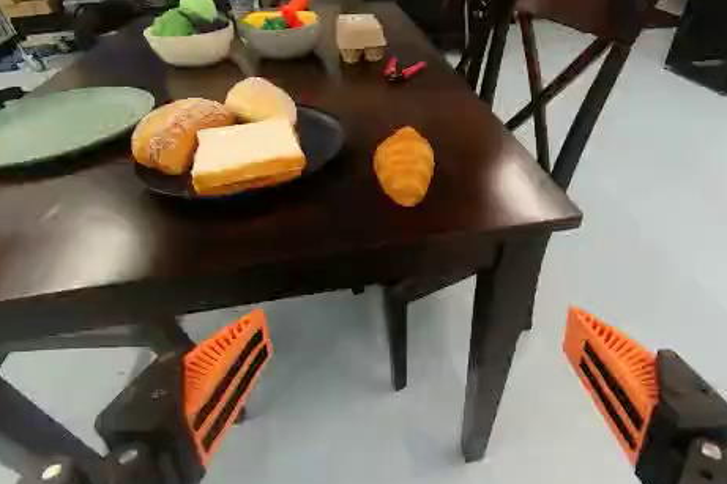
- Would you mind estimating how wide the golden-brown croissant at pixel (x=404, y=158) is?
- ~8 centimetres.
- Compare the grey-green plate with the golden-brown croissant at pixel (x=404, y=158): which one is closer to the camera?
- The golden-brown croissant.
